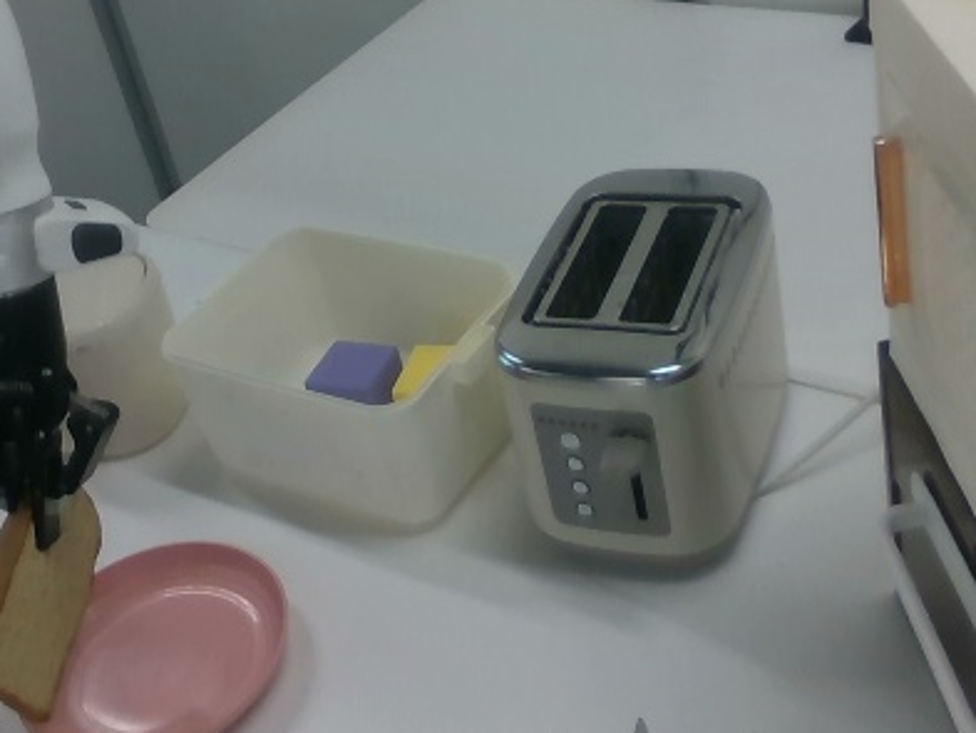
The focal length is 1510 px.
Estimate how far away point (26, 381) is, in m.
0.918
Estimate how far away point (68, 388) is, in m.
0.929
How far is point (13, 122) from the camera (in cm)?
85.9
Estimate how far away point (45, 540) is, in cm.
95.7
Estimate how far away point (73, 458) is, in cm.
92.7
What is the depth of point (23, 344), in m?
0.895
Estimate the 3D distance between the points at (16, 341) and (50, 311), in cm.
3.1
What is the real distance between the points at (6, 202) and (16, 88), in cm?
6.5
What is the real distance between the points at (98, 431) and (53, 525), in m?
0.084
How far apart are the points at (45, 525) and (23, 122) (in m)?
0.263
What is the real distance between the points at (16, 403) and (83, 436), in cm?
4.5
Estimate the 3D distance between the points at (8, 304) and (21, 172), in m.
0.079
